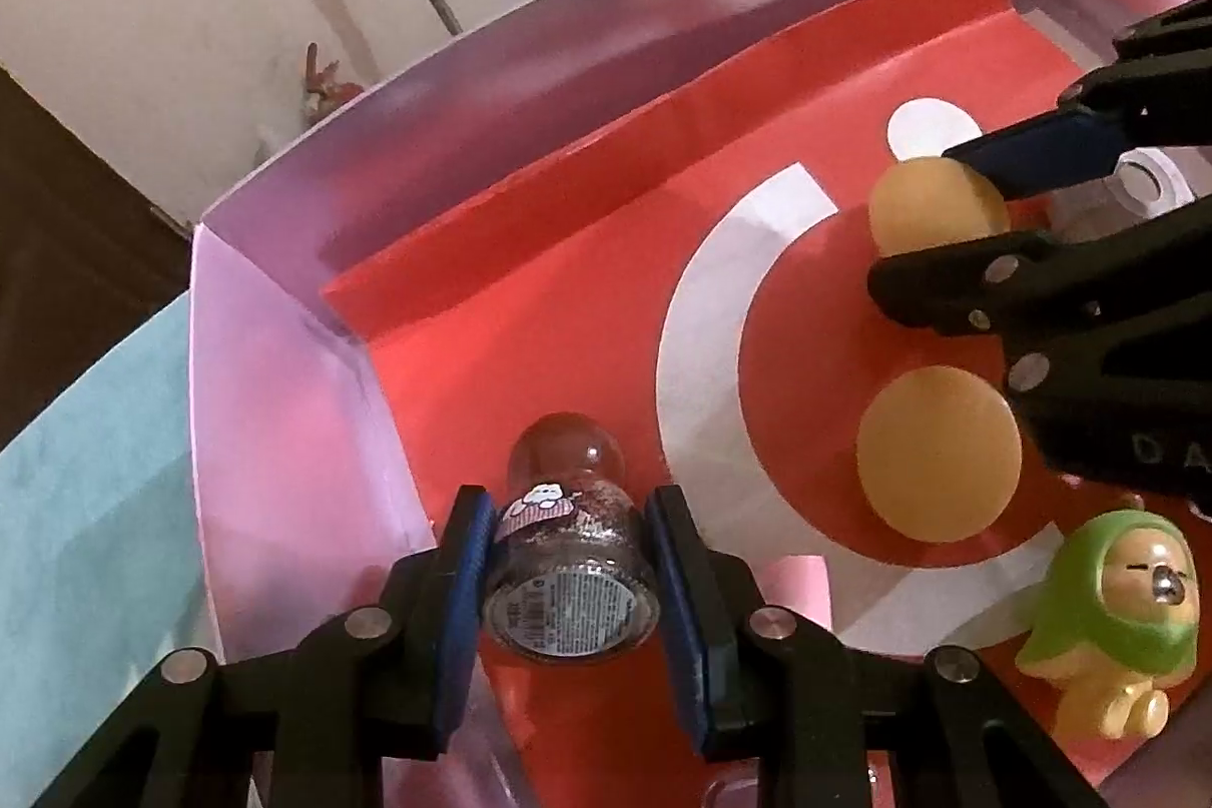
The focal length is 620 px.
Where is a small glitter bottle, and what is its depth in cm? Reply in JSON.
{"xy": [572, 571], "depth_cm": 9.3}
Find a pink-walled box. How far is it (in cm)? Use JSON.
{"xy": [271, 350], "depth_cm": 14.3}
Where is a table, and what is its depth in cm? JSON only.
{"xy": [71, 511], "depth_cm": 20.8}
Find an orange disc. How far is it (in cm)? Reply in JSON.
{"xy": [938, 456], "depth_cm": 10.8}
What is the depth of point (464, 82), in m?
0.137
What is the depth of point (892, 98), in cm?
16.1
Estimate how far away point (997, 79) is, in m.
0.151
